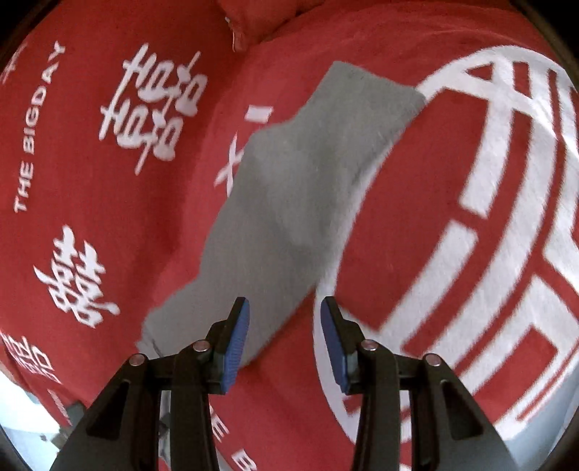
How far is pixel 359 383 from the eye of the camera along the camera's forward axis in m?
0.067

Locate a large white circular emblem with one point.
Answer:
[507,217]

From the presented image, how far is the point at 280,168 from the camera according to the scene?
7.53 inches

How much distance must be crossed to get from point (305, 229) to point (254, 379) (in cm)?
17.6

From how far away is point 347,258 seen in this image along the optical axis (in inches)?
6.00

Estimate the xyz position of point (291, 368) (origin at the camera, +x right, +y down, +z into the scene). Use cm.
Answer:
(0.6, 11.4, 18.7)

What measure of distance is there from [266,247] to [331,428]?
184 millimetres

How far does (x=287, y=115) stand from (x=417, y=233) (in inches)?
6.67

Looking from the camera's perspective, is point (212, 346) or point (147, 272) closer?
point (212, 346)

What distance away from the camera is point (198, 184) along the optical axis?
0.996 ft

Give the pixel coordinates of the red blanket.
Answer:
[90,217]

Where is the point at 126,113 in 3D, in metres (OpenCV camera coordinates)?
(-0.226, -0.189, 0.213)

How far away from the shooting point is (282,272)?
7.44 inches

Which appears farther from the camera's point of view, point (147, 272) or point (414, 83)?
point (147, 272)

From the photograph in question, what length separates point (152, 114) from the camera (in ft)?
0.778

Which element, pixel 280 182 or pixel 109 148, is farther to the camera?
pixel 109 148

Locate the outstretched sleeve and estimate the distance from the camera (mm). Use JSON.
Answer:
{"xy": [297, 202], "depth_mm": 179}

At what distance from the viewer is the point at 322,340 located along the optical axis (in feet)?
0.531

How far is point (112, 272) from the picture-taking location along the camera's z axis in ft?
1.008

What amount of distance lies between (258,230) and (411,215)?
0.134m
